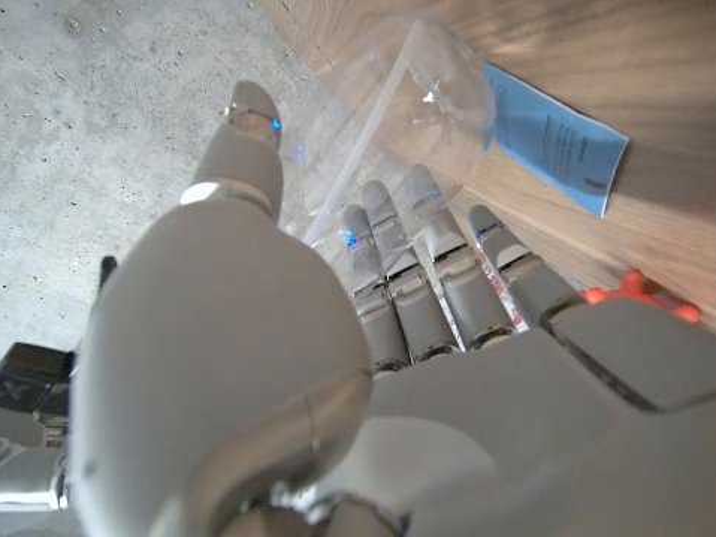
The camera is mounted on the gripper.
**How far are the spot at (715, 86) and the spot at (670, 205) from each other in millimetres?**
About 61 mm

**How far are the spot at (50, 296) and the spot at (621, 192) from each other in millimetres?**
About 1023 mm

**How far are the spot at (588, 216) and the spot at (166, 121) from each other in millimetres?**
About 749 mm

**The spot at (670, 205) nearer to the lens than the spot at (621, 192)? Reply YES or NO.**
YES

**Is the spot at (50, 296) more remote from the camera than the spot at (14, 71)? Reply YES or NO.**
YES

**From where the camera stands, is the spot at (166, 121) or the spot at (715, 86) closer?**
The spot at (715, 86)

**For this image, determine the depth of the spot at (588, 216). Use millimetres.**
About 195 mm

